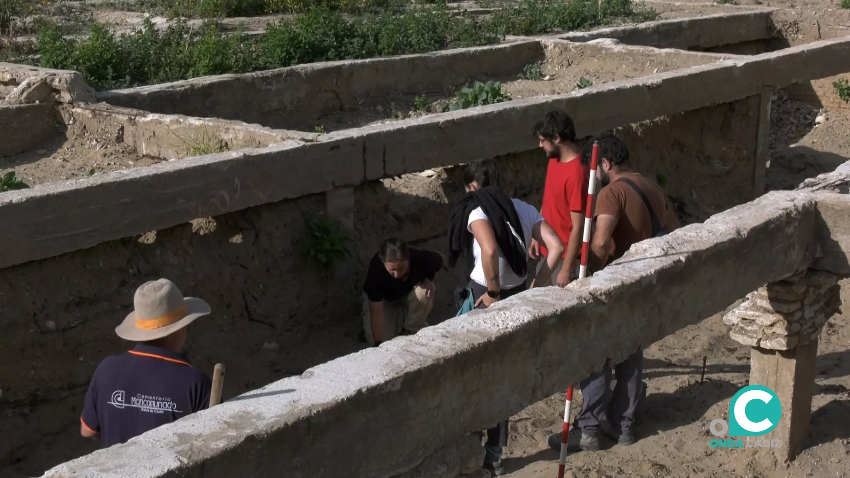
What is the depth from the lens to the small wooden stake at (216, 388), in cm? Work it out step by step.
Opposite edges: (219, 363), (214, 406)
Physical size parallel to the image plane: about 13.7 cm
Apparent size = sqrt((219 - 214)^2 + (406 - 363)^2) = 43 px
Focal length: about 980 px
Distance = focal length * physical size / apparent size = 980 * 13.7 / 43 = 312.2 cm
